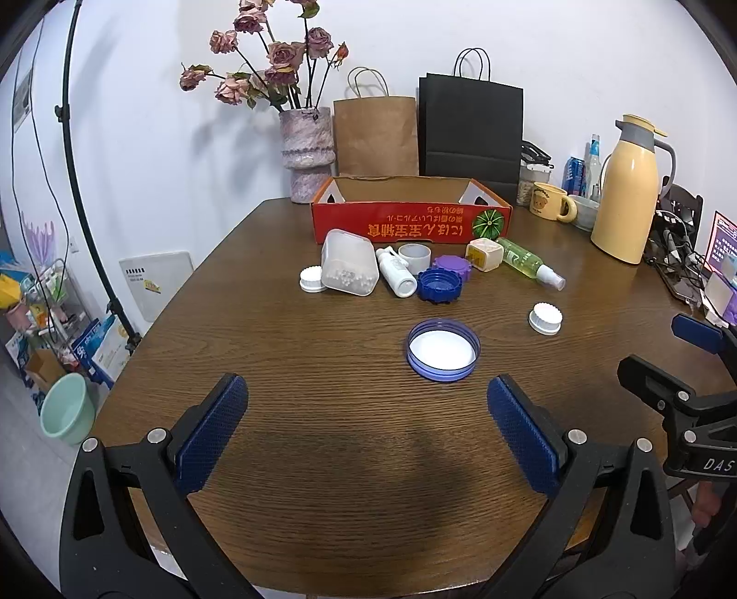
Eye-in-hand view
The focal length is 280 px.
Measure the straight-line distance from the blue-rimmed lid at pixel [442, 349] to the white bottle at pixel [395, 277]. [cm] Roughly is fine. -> 10 cm
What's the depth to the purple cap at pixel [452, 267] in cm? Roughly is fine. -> 35 cm
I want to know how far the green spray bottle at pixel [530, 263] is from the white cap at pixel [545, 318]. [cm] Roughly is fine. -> 11 cm
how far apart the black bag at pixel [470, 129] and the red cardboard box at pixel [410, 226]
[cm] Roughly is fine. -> 35 cm
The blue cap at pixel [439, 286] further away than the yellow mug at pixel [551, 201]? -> no
